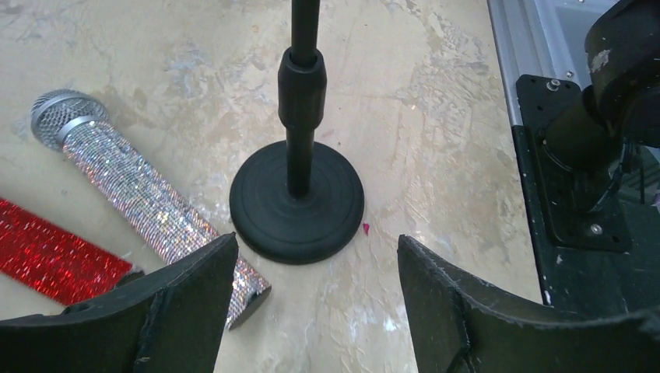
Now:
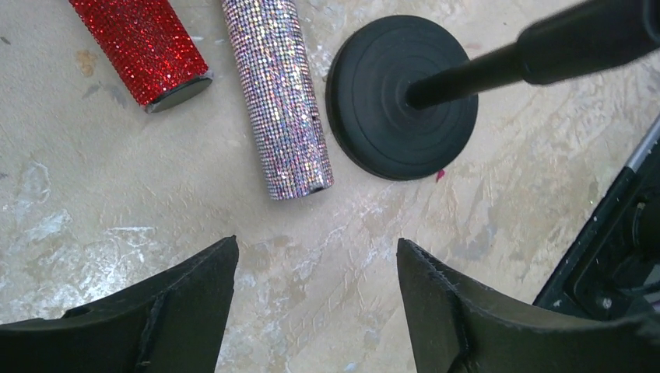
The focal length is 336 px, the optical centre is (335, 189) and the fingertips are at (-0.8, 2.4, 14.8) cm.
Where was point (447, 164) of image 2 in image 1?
[361, 217]
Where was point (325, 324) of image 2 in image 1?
out of view
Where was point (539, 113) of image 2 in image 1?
[411, 139]
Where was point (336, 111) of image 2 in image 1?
[247, 238]
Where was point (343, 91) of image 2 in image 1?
[242, 221]
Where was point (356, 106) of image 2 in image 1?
[257, 225]
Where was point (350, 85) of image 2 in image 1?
[244, 214]
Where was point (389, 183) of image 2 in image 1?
[329, 260]
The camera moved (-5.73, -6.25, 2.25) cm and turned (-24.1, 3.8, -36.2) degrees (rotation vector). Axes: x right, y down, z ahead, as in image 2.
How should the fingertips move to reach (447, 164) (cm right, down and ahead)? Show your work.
In image 1: (361, 217)
Lens distortion: small
Without the rotation = (361, 217) rotated by (24.1, -3.8, 36.2) degrees = (363, 85)
Disparity in x = 363 - 447 = -84 px
Pixels from centre = 363 - 335 = 28 px
Depth = (focal length * move right - pixels from centre * move ahead) / disparity = (336 * (-5.73) - 28 * 2.25) / (-84) = (-1925.28 - 63) / (-84) = -1988.28 / (-84) = 23.7 cm
Right of the camera = (x - centre x) * depth / focal length = (447 - 335) * 23.7 / 336 = 7.9 cm
Down from the camera = (y - centre y) * depth / focal length = (164 - 189) * 23.7 / 336 = -1.8 cm
Offset = (right, down, depth) - fingertips = (7.9, -1.8, 23.7) - (-0.8, 2.4, 14.8) = (8.7, -4.2, 8.9) cm
Is that point where the fingertips would close? no
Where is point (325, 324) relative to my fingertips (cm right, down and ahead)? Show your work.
In image 1: out of view, so can't triangulate
Depth by eye ≈ 22.8 cm
Right of the camera = (x - centre x) * depth / focal length = (325 - 335) * 22.8 / 336 = -0.7 cm
Down from the camera = (y - centre y) * depth / focal length = (324 - 189) * 22.8 / 336 = 9.2 cm
Offset = (right, down, depth) - fingertips = (-0.7, 9.2, 22.8) - (-0.8, 2.4, 14.8) = (0.1, 6.8, 8.0) cm
Is that point where the fingertips would close? no
